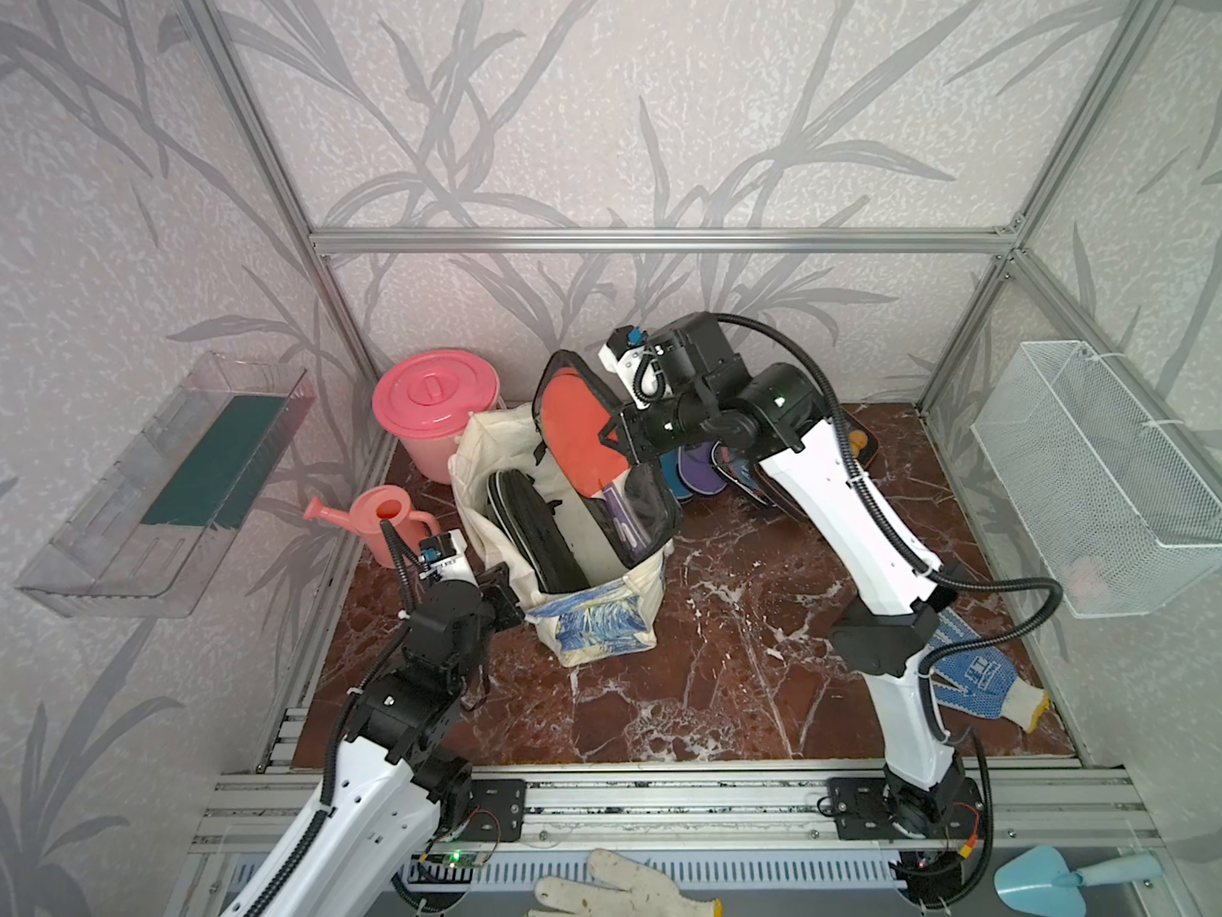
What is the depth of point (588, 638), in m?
0.82
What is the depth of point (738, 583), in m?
0.96
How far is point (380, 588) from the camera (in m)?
0.96
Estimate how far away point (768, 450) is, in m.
0.50
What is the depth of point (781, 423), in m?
0.48
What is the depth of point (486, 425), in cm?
88.2
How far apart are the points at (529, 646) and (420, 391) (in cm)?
47.4
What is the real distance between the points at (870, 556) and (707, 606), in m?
0.48
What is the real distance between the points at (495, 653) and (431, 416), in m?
0.41
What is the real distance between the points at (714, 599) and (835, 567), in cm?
22.5
